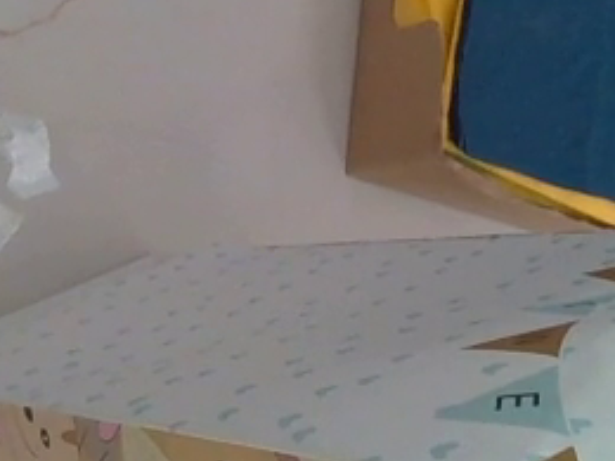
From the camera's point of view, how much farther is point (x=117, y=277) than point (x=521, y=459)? 7.9 in
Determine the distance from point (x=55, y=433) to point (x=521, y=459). 4.5 in
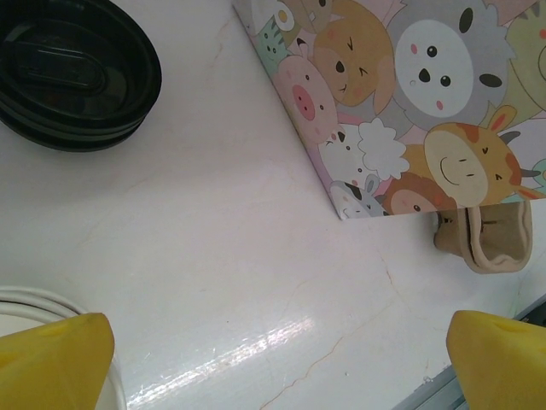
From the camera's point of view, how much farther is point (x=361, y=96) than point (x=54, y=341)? 5.3 in
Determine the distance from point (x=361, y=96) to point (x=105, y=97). 6.1 in
